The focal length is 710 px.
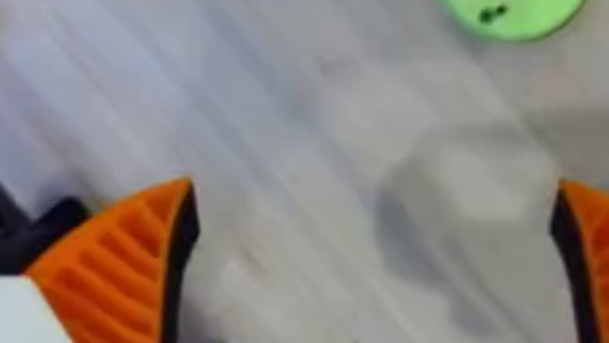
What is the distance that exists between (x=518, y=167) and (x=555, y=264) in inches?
2.56

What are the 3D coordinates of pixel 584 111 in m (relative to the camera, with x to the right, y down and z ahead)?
(0.168, -0.036, 0.416)

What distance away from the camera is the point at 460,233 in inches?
17.45

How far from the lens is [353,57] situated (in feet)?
1.474

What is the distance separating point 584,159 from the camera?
0.418 metres

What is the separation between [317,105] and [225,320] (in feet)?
0.531

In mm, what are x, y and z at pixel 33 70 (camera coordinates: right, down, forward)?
(-185, -69, 510)

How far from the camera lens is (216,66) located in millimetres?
474

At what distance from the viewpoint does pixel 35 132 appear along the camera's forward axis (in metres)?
0.515

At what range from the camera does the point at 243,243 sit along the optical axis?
0.483m

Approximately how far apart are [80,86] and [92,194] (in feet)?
0.246

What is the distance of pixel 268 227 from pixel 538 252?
6.92 inches

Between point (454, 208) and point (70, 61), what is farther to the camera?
point (70, 61)

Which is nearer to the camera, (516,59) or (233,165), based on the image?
(516,59)

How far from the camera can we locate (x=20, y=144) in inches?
20.45

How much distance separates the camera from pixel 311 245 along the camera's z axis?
18.53 inches

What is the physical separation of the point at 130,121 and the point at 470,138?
228 millimetres

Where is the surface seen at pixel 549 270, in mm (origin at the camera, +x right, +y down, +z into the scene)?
(153, 62, 431)

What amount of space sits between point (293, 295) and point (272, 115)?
4.79 inches

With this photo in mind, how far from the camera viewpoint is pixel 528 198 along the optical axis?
0.430 m
